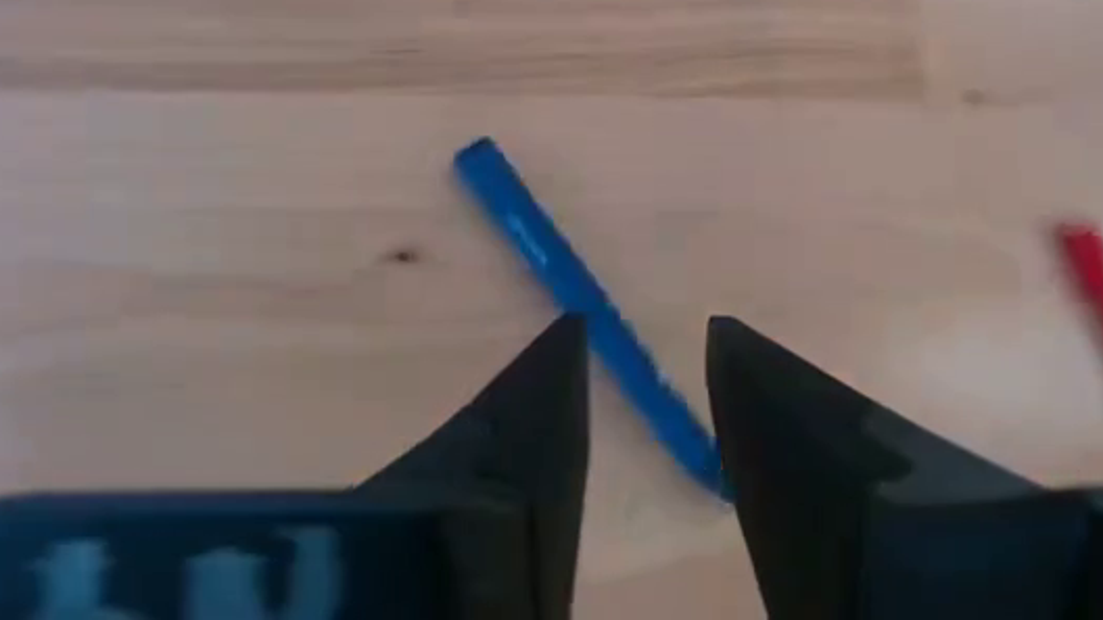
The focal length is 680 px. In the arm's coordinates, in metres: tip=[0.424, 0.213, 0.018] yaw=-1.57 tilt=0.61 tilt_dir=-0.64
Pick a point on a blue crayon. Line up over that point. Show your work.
Blue crayon: at (583, 295)
Going straight down, the gripper lands at: (606, 356)
Offset right in the image ≈ -0.004 m
Offset up in the image ≈ 0.011 m
Image right, in the arm's axes = (cos(yaw), sin(yaw)) = (cos(-1.57), sin(-1.57)) = (0.001, -1.000)
Image up, in the arm's axes = (-sin(yaw), cos(yaw)) = (1.000, 0.001)
Move = offset right × image right + offset up × image up = -0.004 × (0.001, -1.000) + 0.011 × (1.000, 0.001) = (0.011, 0.004) m
Goal = tip + move = (0.424, 0.213) + (0.011, 0.004) = (0.435, 0.217) m
Distance to move = √(0.011² + 0.004²) = 0.012 m
Already lined up (within 0.02 m)? 0.012 < 0.02, so yes
